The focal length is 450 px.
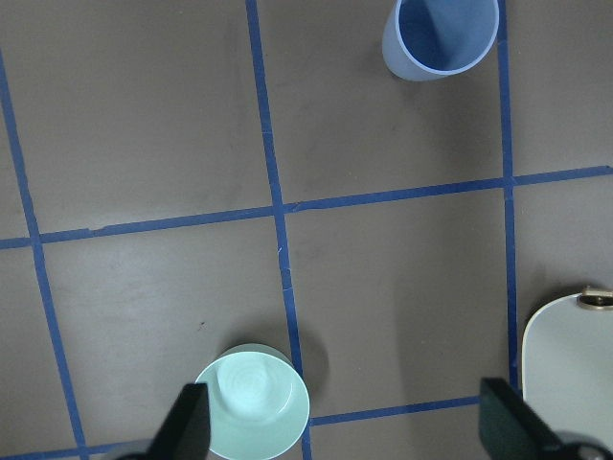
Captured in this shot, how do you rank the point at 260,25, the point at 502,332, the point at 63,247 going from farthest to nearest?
the point at 502,332 > the point at 63,247 > the point at 260,25

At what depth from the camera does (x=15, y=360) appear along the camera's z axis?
463 mm

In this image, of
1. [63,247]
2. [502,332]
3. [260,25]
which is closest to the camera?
[260,25]

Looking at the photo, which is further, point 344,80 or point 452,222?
point 452,222

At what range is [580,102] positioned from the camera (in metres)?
0.440

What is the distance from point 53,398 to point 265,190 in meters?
0.318

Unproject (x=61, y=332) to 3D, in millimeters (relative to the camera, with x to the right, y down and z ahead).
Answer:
(-255, 106, 460)

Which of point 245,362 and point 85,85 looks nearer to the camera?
point 85,85

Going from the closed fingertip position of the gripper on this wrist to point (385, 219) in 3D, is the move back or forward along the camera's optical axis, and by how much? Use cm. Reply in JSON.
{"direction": "forward", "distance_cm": 29.2}

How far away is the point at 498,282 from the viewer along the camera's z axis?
470mm

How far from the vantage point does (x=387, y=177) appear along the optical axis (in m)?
0.445

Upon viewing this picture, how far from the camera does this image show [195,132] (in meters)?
0.430

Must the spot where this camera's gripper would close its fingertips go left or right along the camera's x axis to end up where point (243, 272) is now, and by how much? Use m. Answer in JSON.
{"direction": "left", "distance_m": 0.078}

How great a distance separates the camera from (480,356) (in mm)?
484

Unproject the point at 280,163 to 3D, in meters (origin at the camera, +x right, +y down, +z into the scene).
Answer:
(-0.028, -0.066, 0.438)

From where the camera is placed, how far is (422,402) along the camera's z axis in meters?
0.490

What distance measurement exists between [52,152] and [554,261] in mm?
518

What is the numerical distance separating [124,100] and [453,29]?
309 millimetres

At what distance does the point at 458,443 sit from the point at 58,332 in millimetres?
450

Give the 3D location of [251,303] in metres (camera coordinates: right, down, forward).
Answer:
(-0.059, 0.076, 0.462)

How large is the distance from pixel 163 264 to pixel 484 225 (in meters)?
0.330

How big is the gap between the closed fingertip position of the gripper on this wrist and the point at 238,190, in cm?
30.8

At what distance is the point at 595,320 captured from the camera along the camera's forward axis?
469mm

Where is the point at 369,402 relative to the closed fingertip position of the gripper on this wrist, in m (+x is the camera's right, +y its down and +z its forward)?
(0.055, 0.132, 0.328)

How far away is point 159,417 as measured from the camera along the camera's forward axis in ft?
1.578

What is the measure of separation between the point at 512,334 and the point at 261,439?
0.949ft

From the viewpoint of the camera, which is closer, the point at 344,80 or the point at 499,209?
the point at 344,80
